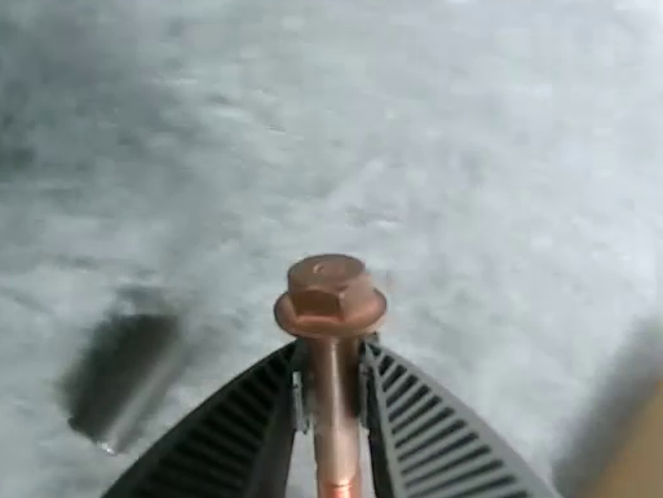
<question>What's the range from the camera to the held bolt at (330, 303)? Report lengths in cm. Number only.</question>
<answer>10.8</answer>
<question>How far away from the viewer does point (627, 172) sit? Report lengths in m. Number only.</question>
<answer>0.289</answer>
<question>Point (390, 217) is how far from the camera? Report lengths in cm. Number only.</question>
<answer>21.4</answer>
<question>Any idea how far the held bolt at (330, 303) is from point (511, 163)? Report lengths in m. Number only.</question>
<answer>0.165</answer>
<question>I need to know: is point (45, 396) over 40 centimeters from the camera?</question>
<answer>No.</answer>
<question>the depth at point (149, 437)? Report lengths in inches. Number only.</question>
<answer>6.5</answer>
